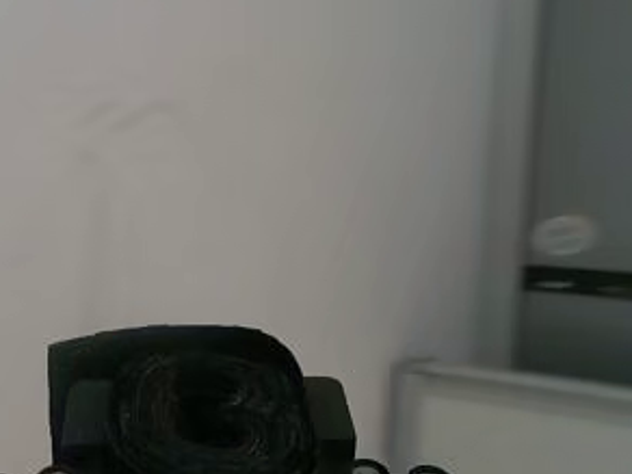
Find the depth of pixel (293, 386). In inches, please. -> 6.8 in
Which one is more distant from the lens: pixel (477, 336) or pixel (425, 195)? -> Pixel (477, 336)
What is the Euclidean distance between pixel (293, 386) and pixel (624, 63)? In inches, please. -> 42.7 in
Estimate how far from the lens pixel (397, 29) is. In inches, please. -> 32.4 in
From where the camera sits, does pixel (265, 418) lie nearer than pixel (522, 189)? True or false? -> True
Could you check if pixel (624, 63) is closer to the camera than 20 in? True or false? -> False
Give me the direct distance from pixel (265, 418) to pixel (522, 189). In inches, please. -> 43.4 in
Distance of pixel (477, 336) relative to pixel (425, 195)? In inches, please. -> 11.2 in
